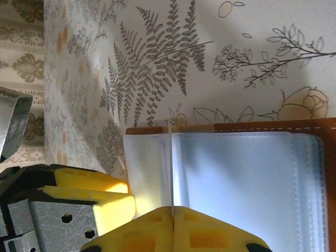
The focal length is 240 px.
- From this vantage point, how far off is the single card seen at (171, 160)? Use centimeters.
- That's 14.2 centimeters.
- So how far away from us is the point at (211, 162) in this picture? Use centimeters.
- Approximately 12.0 centimeters.
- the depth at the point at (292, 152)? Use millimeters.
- It's roughly 89 millimeters from the lens.
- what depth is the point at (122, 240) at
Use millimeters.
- It's roughly 68 millimeters from the lens.
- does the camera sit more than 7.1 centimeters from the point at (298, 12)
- yes
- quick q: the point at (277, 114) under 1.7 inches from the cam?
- no
